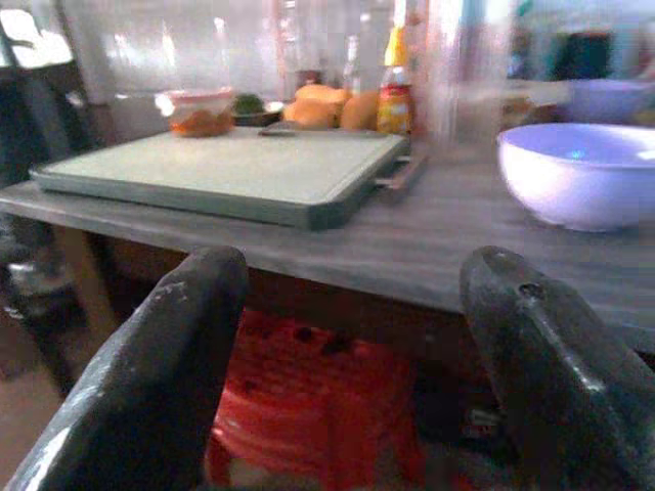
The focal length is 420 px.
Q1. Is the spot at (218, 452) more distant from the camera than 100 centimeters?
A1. no

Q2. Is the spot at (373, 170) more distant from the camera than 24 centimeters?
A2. yes

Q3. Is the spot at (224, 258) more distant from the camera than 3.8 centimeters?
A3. yes

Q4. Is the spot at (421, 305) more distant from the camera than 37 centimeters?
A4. no

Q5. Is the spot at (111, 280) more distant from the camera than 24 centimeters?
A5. yes

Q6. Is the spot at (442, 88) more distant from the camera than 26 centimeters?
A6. yes

